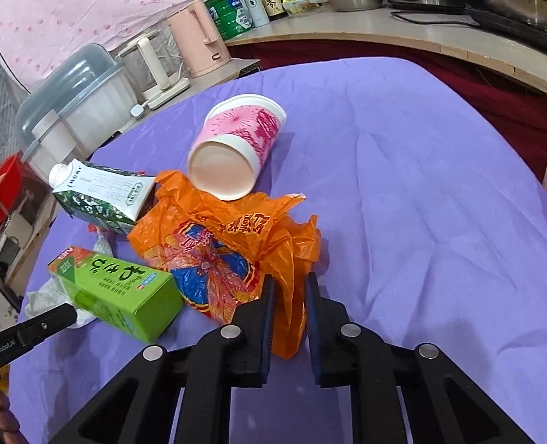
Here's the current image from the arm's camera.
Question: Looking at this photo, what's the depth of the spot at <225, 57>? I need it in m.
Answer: 0.667 m

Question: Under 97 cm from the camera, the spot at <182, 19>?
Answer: Yes

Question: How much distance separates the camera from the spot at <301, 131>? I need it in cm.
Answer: 22.6 cm

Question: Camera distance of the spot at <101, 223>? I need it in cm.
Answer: 18.7 cm

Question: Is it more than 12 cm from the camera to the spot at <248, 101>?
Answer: Yes

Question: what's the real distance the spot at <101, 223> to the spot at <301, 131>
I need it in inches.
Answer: 7.9 in

